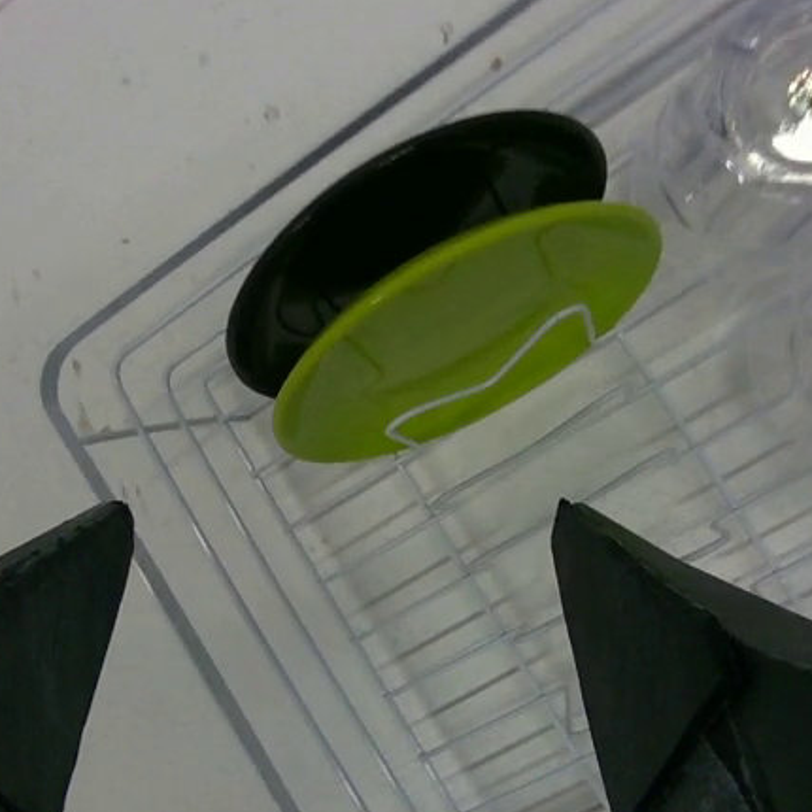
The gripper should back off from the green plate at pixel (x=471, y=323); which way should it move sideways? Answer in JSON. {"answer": "left"}
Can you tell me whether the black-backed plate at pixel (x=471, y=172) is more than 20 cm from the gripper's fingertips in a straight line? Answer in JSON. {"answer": false}
